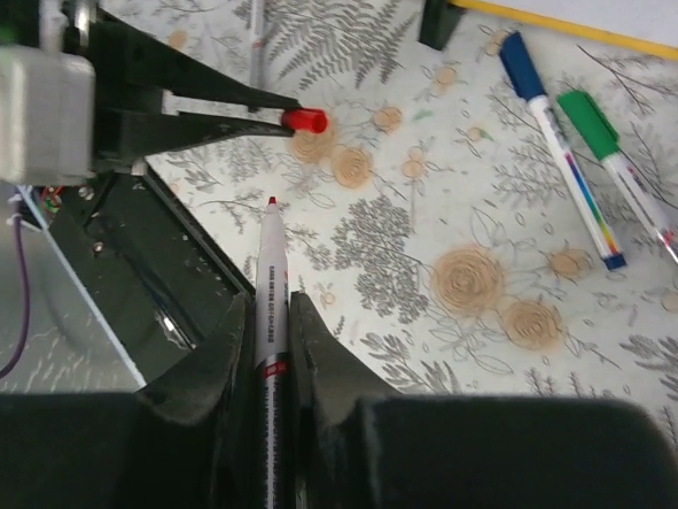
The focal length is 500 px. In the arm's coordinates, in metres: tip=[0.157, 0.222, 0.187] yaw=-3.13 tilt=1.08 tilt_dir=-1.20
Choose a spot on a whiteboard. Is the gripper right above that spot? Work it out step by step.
Whiteboard: at (677, 2)
Spot straight below the gripper: (441, 293)
Error right in the image ≈ 0.118 m
Error up in the image ≈ 0.128 m
Image right, in the arm's axes = (cos(yaw), sin(yaw)) = (cos(-3.13), sin(-3.13)) = (-1.000, -0.012)
Image up, in the arm's axes = (-sin(yaw), cos(yaw)) = (0.012, -1.000)
Move = error right * image right + error up * image up = 0.118 * (-1.000, -0.012) + 0.128 * (0.012, -1.000) = (-0.116, -0.129) m
Goal = tip + move = (0.157, 0.222) + (-0.116, -0.129) = (0.041, 0.093) m
Distance to move = sqrt((-0.116)^2 + (-0.129)^2) = 0.173 m
Lined up (within 0.02 m)? 0.173 >= 0.02, so no
